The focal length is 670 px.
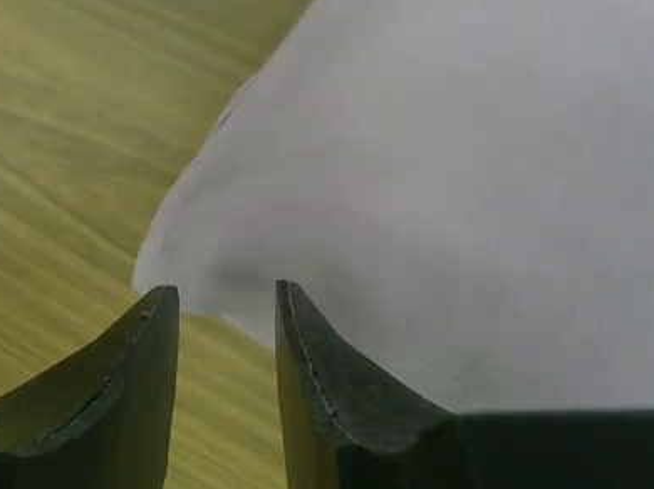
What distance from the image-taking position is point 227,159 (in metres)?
0.179

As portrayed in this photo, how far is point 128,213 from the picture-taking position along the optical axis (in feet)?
0.634

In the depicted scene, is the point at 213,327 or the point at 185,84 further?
the point at 213,327

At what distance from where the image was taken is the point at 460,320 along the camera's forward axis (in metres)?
0.179

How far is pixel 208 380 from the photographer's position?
20.4cm

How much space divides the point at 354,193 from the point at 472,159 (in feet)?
0.100

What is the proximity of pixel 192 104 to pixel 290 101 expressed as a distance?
0.028 m

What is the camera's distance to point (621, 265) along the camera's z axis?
0.540 ft

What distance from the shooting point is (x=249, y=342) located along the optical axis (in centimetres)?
19.6

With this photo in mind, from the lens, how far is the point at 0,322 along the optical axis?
21.9cm

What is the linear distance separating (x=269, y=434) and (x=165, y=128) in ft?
0.320

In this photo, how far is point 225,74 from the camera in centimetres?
17.3

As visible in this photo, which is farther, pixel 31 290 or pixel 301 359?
pixel 31 290

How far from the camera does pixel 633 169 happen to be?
0.518 feet

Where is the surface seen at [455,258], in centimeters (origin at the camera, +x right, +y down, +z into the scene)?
(3.2, 0.3, 17.4)

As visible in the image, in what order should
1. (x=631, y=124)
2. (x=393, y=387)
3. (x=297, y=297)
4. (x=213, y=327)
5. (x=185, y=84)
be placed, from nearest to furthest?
(x=393, y=387) < (x=297, y=297) < (x=631, y=124) < (x=185, y=84) < (x=213, y=327)

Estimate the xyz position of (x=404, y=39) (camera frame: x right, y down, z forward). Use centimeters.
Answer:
(1.9, -4.9, 16.0)

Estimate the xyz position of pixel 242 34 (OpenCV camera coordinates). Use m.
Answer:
(-0.022, -0.055, 0.169)

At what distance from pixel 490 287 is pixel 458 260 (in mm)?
10

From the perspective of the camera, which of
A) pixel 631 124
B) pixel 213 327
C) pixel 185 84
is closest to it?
pixel 631 124

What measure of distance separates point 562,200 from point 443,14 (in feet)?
0.171

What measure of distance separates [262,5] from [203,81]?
26mm

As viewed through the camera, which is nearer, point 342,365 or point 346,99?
point 342,365
